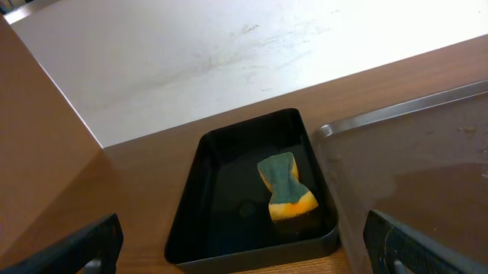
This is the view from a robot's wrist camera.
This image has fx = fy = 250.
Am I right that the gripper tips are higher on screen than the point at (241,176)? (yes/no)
No.
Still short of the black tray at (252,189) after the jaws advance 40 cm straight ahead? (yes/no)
No.
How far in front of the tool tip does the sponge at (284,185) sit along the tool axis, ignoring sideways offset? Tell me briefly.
17.5 cm ahead.
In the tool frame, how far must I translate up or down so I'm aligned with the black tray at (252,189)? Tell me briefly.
Move the gripper 15.5 cm down.
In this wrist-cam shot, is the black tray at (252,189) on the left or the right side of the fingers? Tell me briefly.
That's right.
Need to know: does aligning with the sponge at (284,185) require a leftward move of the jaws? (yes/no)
No.
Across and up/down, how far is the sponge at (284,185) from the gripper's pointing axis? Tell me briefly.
Move 4.9 cm right and 11.3 cm down.
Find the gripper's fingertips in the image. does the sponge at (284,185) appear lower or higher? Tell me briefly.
In the image, the sponge at (284,185) appears higher than the gripper's fingertips.
